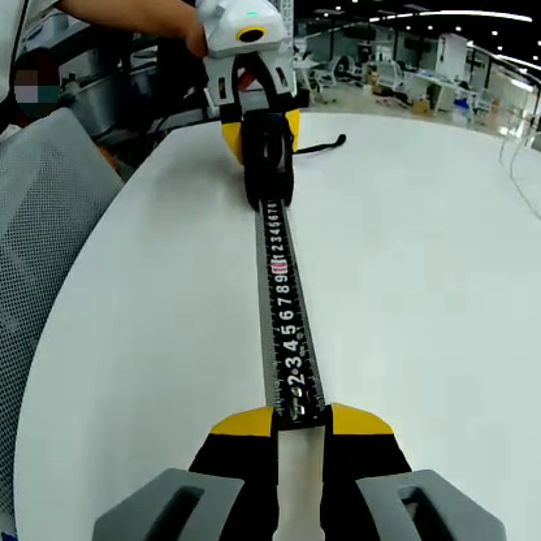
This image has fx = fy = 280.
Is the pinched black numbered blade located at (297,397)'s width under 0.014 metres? No.
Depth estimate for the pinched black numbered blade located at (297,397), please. 4.7 inches.
